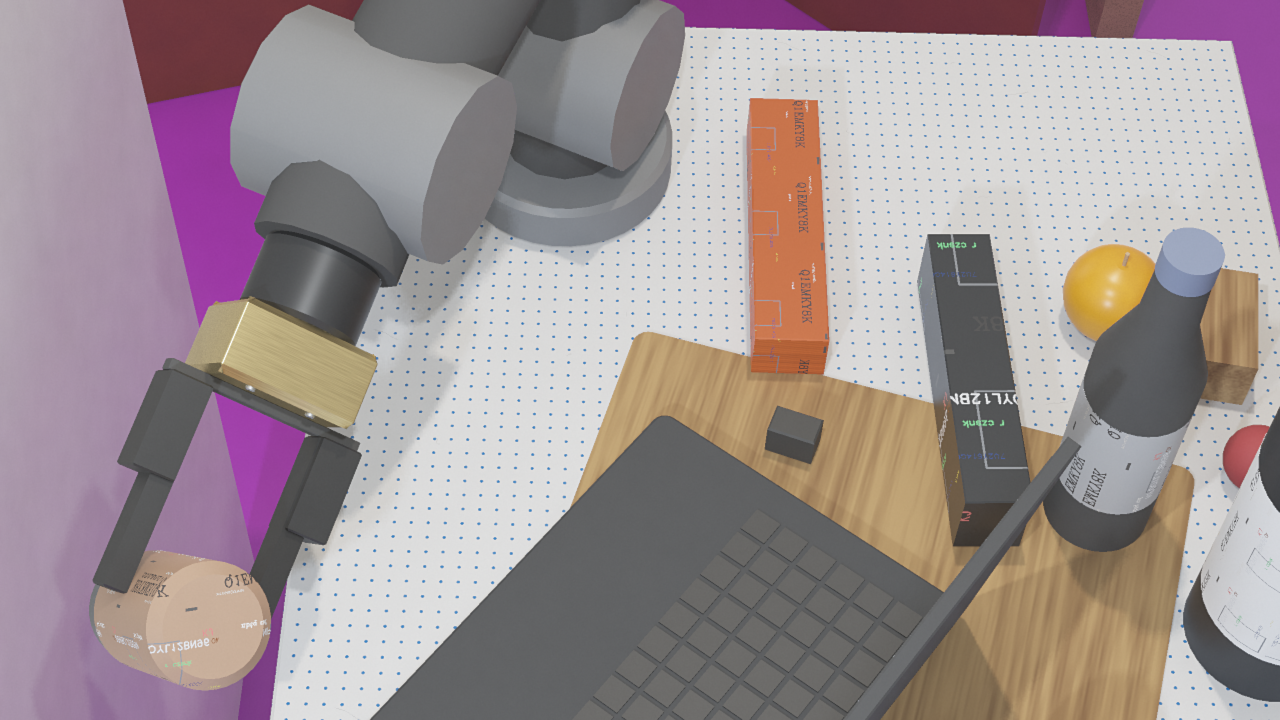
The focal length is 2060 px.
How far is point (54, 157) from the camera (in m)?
1.241
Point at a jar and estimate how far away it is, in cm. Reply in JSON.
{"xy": [185, 620], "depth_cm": 96.7}
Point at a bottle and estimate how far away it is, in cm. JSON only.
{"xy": [1137, 401], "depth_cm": 105.4}
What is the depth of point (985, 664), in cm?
112.2
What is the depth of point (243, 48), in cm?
236.4
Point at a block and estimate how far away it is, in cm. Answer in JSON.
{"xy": [793, 434], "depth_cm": 118.1}
